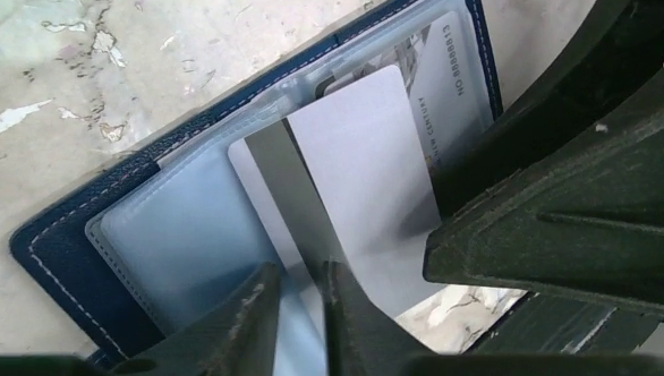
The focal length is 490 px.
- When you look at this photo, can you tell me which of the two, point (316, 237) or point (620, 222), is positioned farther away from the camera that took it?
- point (316, 237)
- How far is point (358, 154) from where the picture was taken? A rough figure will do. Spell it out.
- fifteen centimetres
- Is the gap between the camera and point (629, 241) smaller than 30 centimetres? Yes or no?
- yes
